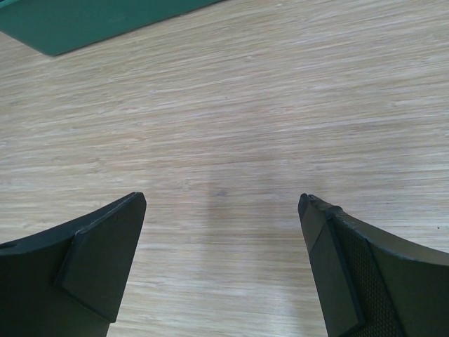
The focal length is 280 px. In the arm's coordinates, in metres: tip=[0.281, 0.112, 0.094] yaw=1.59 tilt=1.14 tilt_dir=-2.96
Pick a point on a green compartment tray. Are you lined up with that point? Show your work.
Green compartment tray: pixel (55, 27)
Spot straight below the gripper: (255, 213)
Error right in the image ≈ -0.195 m
Error up in the image ≈ 0.192 m
Image right, in the arm's axes = (cos(yaw), sin(yaw)) = (cos(1.59), sin(1.59)) = (-0.019, 1.000)
Image up, in the arm's axes = (-sin(yaw), cos(yaw)) = (-1.000, -0.019)
Move = error right × image right + error up × image up = -0.195 × (-0.019, 1.000) + 0.192 × (-1.000, -0.019) = (-0.188, -0.199) m
New position = tip + move = (0.281, 0.112) + (-0.188, -0.199) = (0.093, -0.087) m
Length of the move = √((-0.188)² + (-0.199)²) = 0.274 m
Lined up (within 0.02 m)? 0.274 ≥ 0.02, so no
